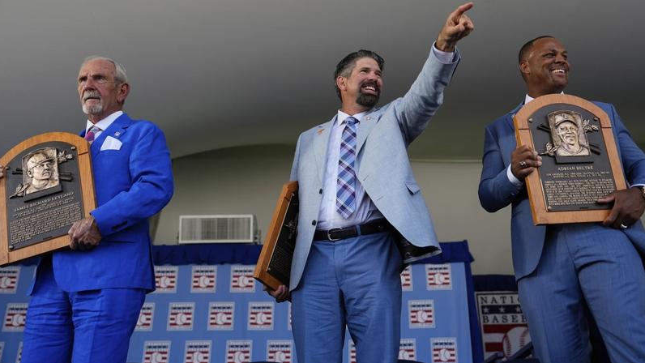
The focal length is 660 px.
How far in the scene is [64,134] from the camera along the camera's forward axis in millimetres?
2302

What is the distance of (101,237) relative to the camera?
2103 mm

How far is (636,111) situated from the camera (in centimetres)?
577

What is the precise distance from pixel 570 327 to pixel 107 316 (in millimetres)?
1420

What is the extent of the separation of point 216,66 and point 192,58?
20 cm

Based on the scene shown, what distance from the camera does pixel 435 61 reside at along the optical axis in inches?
82.4

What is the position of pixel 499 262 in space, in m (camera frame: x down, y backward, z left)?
(0.78, -6.38, -1.70)

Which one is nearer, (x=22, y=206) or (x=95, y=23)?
(x=22, y=206)

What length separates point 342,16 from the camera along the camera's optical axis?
14.5 ft

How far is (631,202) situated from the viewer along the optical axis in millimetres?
2058

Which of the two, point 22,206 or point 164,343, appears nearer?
point 22,206

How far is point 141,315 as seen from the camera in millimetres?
4811

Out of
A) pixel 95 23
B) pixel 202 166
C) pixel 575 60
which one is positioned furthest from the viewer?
pixel 202 166

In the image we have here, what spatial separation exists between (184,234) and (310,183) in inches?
126

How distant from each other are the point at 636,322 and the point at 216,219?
392 centimetres

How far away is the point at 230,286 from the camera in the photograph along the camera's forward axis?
16.1 ft

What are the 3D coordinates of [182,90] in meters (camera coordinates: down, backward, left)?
(-0.67, -4.89, 1.03)

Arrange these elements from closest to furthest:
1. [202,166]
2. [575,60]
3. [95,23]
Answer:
1. [95,23]
2. [575,60]
3. [202,166]

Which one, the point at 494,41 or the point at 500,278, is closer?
the point at 494,41

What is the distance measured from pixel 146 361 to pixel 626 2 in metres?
4.05

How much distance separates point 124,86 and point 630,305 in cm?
187

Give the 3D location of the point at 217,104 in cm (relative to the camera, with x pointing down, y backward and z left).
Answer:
(-60, -523, 83)

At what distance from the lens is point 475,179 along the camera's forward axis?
22.1 ft
